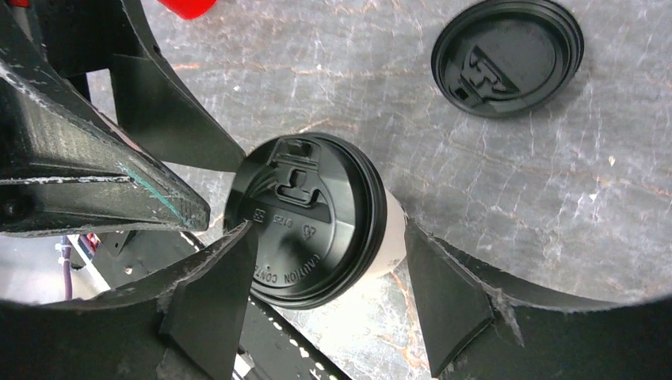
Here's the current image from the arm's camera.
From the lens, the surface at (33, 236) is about 13.7 cm away.
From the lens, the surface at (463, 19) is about 24.9 cm away.
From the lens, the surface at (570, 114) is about 22.2 cm away.
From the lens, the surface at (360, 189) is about 14.7 cm away.
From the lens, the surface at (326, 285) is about 14.2 cm away.
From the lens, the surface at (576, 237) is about 20.8 cm away.
